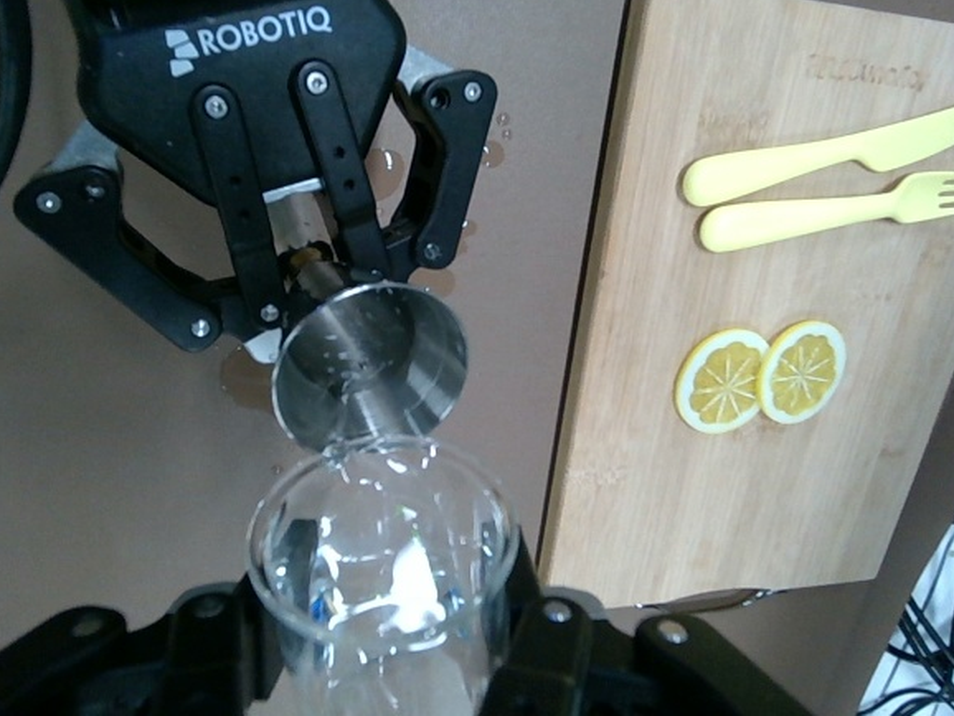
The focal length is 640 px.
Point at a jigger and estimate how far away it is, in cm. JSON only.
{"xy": [372, 362], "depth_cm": 16.1}
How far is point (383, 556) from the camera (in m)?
0.14
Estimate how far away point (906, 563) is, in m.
0.44
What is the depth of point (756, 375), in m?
0.33
